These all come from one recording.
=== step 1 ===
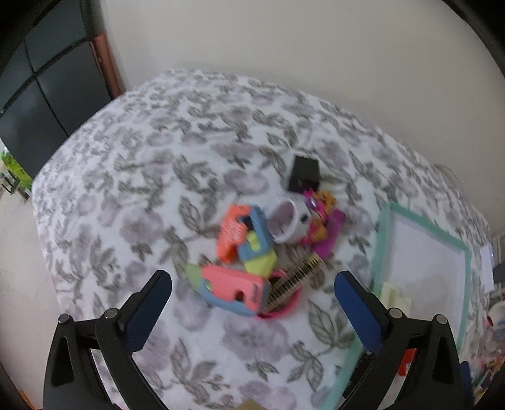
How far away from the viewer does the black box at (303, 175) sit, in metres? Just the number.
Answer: 0.247
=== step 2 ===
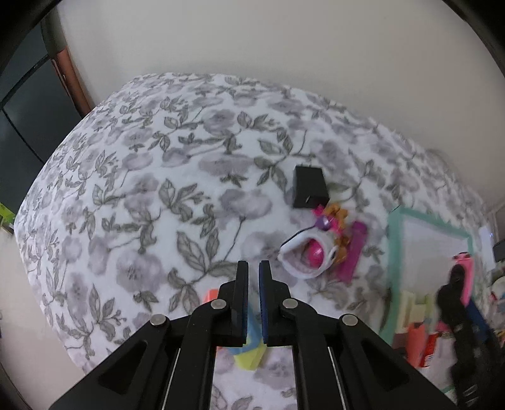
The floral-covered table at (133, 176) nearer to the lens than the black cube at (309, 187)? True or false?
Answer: false
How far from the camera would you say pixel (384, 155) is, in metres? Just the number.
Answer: 0.288
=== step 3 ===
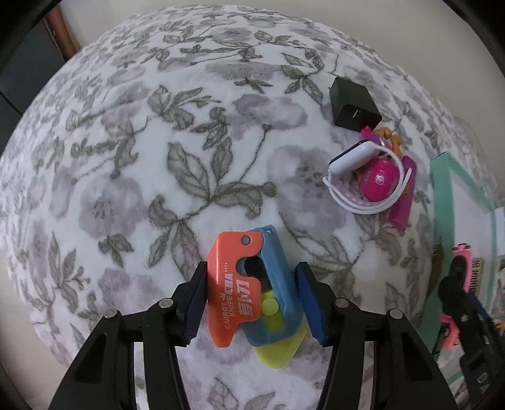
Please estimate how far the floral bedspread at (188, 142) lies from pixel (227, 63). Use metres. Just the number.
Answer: 0.121
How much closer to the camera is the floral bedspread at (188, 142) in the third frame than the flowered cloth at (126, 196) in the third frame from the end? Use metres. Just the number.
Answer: 0.125
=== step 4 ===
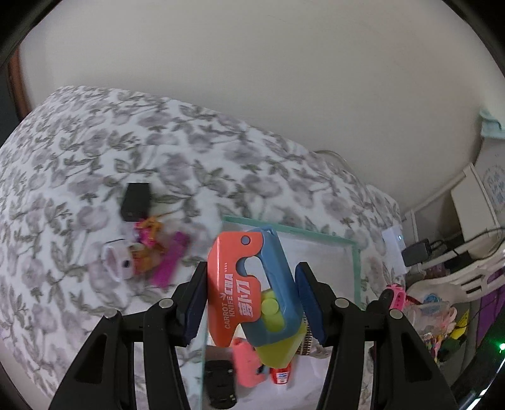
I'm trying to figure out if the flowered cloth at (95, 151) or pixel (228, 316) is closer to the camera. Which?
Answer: pixel (228, 316)
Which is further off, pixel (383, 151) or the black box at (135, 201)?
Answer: pixel (383, 151)
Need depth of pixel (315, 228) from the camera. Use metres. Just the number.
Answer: 0.328
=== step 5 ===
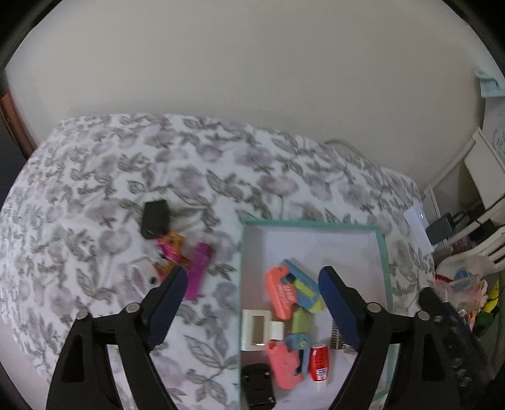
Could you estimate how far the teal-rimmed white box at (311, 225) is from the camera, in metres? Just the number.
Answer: 0.276
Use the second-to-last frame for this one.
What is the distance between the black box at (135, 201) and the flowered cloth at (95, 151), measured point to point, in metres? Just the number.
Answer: 0.186
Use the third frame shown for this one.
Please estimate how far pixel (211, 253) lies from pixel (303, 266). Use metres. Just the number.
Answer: 0.054
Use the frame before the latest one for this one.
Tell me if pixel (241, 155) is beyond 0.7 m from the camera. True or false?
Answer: false
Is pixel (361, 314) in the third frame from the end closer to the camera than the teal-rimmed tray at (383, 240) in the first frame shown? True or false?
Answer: true
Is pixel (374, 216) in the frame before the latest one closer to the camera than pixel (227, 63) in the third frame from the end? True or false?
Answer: false
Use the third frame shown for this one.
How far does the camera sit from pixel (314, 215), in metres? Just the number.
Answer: 0.136
